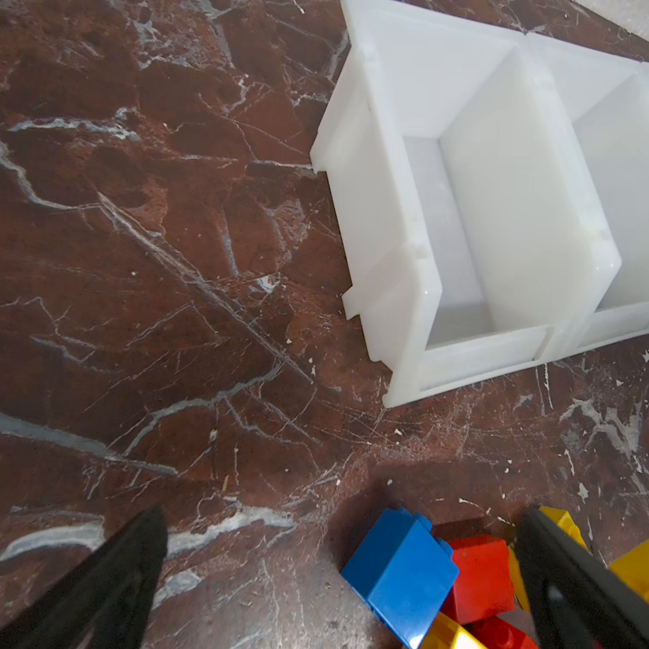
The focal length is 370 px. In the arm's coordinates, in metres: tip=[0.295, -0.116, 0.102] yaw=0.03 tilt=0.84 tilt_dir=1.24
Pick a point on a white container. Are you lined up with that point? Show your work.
White container: pixel (479, 125)
Spot straight below the gripper: (264, 494)
Gap right in the picture ≈ 0.122 m
Gap up in the picture ≈ 0.210 m
Picture right, in the arm's axes = (cos(yaw), sin(yaw)) = (cos(0.03), sin(0.03)) = (1.000, 0.030)
Picture up, in the arm's axes = (-sin(yaw), cos(yaw)) = (-0.030, 1.000)
Move = gap right · picture right + gap up · picture up = 0.122 · (1.000, 0.030) + 0.210 · (-0.030, 1.000) = (0.116, 0.214) m
Target = tip + move = (0.295, -0.116) + (0.116, 0.214) = (0.411, 0.098) m
Length of the move = √(0.116² + 0.214²) = 0.243 m
Lined up (within 0.02 m)? 0.243 ≥ 0.02, so no
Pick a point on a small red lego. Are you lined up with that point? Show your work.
Small red lego: pixel (479, 598)
Spot straight below the gripper: (264, 494)
Gap right in the picture ≈ 0.114 m
Gap up in the picture ≈ -0.051 m
Picture right, in the arm's axes = (cos(yaw), sin(yaw)) = (cos(0.03), sin(0.03)) = (1.000, 0.030)
Picture up, in the arm's axes = (-sin(yaw), cos(yaw)) = (-0.030, 1.000)
Move = gap right · picture right + gap up · picture up = 0.114 · (1.000, 0.030) + (-0.051) · (-0.030, 1.000) = (0.116, -0.048) m
Target = tip + move = (0.295, -0.116) + (0.116, -0.048) = (0.411, -0.164) m
Length of the move = √(0.116² + (-0.048)²) = 0.126 m
Lined up (within 0.02 m)? 0.126 ≥ 0.02, so no
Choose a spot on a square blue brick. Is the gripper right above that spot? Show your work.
Square blue brick: pixel (401, 571)
Spot straight below the gripper: (264, 494)
Gap right in the picture ≈ 0.057 m
Gap up in the picture ≈ -0.030 m
Picture right, in the arm's axes = (cos(yaw), sin(yaw)) = (cos(0.03), sin(0.03)) = (1.000, 0.030)
Picture up, in the arm's axes = (-sin(yaw), cos(yaw)) = (-0.030, 1.000)
Move = gap right · picture right + gap up · picture up = 0.057 · (1.000, 0.030) + (-0.030) · (-0.030, 1.000) = (0.058, -0.028) m
Target = tip + move = (0.295, -0.116) + (0.058, -0.028) = (0.353, -0.144) m
Length of the move = √(0.058² + (-0.028)²) = 0.064 m
Lined up (within 0.02 m)? 0.064 ≥ 0.02, so no
